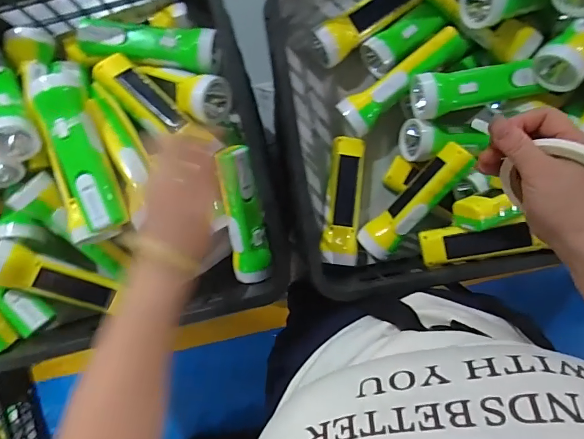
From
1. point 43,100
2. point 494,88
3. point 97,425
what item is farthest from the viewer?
point 494,88

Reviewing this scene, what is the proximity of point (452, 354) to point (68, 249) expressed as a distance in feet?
1.68

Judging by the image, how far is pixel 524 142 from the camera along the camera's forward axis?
1.071 ft

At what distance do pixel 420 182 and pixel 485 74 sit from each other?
0.479 ft

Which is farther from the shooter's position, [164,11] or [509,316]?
[164,11]

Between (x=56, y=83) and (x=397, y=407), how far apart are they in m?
0.47

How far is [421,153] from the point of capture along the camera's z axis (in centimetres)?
52.7

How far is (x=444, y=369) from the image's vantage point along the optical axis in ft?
0.69

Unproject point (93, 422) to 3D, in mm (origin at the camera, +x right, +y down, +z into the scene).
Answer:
(-150, 154, 315)

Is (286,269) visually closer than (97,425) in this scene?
No

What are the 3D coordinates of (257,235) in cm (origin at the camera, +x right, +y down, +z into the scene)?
(-4.3, 2.1, 52.7)

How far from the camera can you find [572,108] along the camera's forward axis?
50.9 centimetres

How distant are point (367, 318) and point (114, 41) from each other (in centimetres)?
45.1

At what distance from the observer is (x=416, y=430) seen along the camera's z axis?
7.26 inches

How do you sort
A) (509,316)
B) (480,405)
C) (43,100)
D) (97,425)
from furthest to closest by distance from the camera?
(43,100)
(509,316)
(97,425)
(480,405)

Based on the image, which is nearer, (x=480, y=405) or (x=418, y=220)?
(x=480, y=405)

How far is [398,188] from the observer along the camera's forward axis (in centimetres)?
55.8

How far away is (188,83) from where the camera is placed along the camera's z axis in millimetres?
486

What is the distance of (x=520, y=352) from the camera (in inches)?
8.20

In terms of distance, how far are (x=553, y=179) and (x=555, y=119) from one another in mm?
50

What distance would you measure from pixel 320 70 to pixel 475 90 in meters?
0.20

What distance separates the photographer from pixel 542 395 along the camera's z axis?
183 mm

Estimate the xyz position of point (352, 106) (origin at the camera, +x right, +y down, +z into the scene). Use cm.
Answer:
(7.9, -14.6, 54.0)
